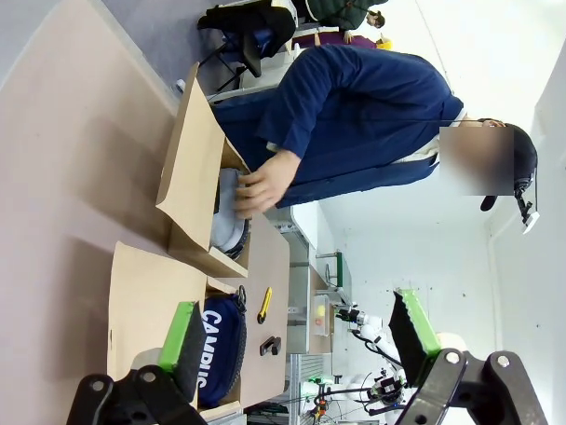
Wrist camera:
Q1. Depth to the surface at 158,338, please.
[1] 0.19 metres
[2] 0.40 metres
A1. [2]

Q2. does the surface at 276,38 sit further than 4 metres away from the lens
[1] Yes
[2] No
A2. [2]

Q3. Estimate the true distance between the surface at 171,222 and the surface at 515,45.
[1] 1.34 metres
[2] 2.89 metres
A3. [2]

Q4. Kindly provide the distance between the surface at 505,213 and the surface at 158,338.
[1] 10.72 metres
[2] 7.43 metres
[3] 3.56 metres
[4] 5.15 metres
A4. [3]

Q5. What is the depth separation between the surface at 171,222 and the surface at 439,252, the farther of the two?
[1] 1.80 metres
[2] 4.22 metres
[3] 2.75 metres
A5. [3]

